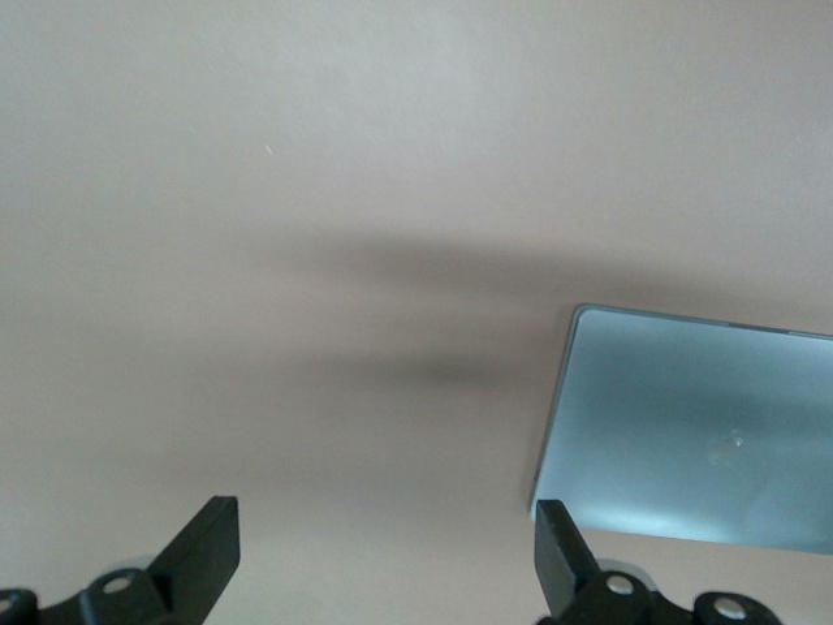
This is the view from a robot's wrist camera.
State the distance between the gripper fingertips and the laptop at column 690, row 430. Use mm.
Looks like 378 mm.
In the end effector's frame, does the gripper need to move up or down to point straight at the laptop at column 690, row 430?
It's down in the gripper's frame.
